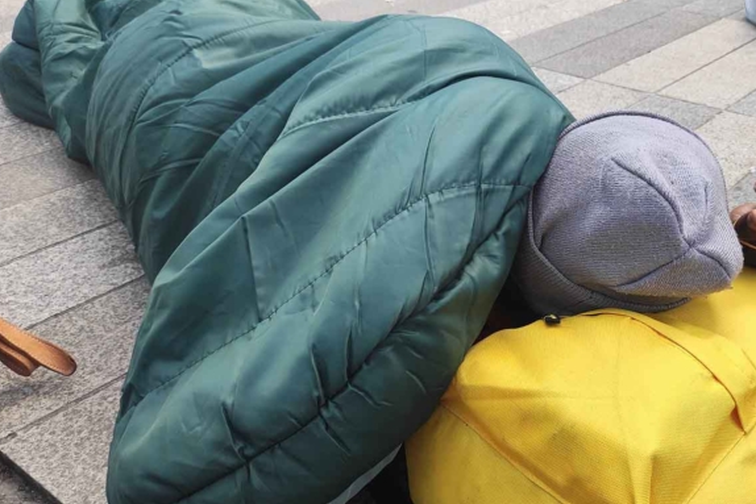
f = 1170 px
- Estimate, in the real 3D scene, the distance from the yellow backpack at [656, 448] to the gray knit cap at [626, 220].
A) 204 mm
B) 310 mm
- A
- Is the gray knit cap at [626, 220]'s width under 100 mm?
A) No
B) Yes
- A
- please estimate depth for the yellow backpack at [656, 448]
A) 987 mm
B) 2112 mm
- A
